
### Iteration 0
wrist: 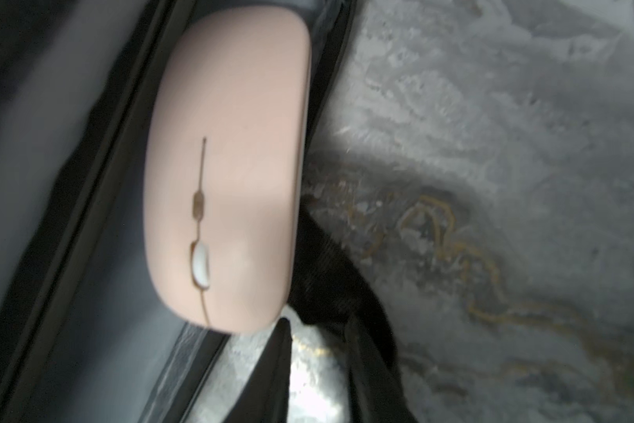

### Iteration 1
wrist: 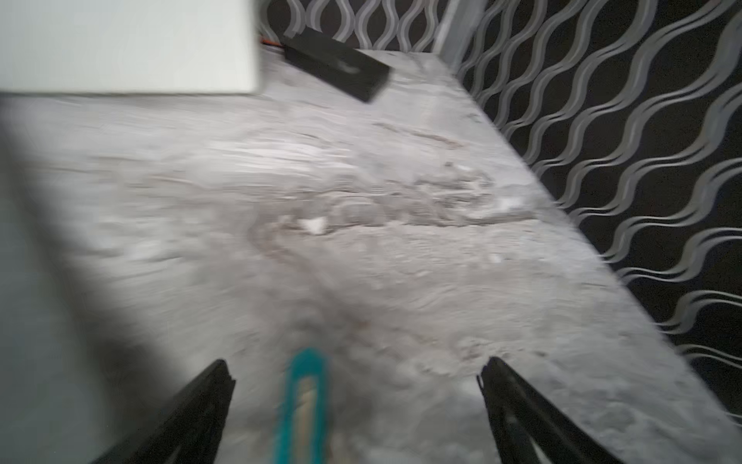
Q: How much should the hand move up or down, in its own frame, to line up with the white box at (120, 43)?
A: 12.4 centimetres up
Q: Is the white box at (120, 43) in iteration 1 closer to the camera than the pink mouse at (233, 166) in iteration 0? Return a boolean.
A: False
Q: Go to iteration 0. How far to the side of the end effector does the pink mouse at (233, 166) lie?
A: 2.7 centimetres to the left
